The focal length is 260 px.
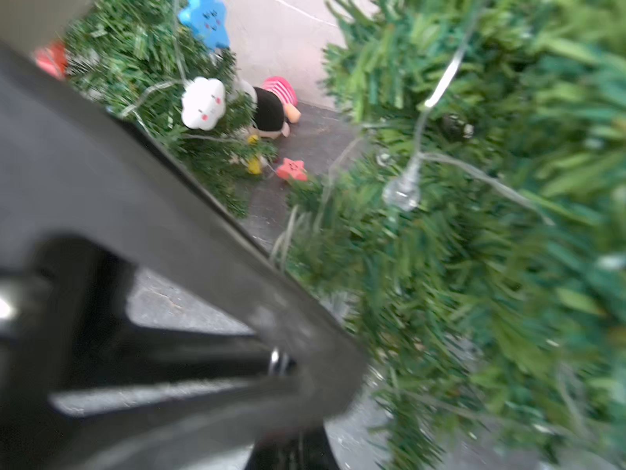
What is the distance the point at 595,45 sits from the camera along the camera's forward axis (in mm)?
67

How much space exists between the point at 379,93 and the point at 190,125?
0.233m

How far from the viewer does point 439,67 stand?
0.304ft

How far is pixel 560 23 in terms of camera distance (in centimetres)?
7.4

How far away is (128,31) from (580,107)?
0.322m

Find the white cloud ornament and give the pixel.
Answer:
[202, 103]

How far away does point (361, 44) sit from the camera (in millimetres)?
93

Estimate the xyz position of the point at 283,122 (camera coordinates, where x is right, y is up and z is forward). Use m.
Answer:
(-0.066, 0.221, 0.553)

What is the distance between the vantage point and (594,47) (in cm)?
6.7

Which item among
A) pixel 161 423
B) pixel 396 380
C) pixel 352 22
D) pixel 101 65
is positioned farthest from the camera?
pixel 101 65

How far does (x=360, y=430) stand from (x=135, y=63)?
1.374ft

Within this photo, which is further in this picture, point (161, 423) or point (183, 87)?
point (183, 87)

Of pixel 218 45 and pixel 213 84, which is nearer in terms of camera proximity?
pixel 213 84

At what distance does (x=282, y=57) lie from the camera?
0.643 m

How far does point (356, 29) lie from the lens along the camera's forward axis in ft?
0.305

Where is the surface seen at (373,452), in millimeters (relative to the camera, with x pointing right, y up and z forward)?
(62, -213, 280)

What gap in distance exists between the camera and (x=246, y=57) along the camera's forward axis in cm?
70.3

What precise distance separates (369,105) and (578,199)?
0.065 m
